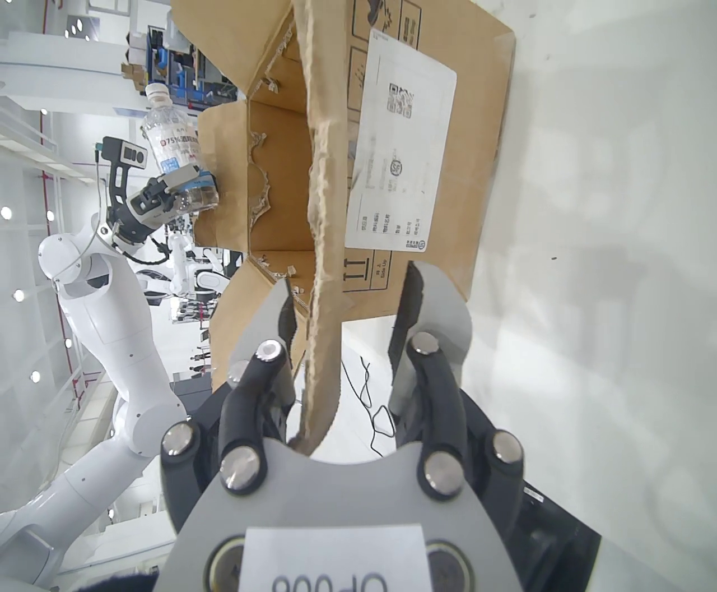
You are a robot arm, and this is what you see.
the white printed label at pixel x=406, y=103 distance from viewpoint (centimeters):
17
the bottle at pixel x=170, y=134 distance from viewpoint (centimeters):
36
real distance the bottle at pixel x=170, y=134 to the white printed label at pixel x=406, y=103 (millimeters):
357
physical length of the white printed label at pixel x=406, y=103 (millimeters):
129
